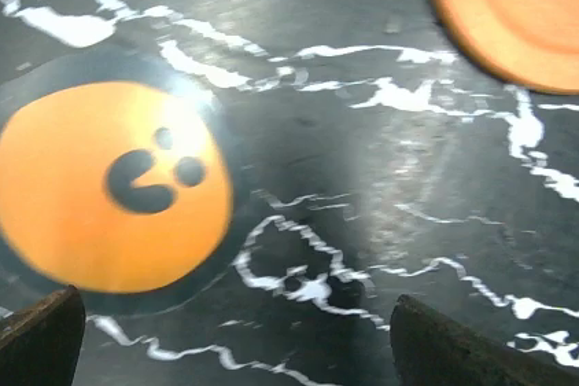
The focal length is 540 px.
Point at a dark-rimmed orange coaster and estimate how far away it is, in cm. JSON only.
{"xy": [104, 177], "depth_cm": 16.6}
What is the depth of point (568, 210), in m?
0.17
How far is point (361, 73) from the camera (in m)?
0.16
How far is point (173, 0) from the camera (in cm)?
15.6
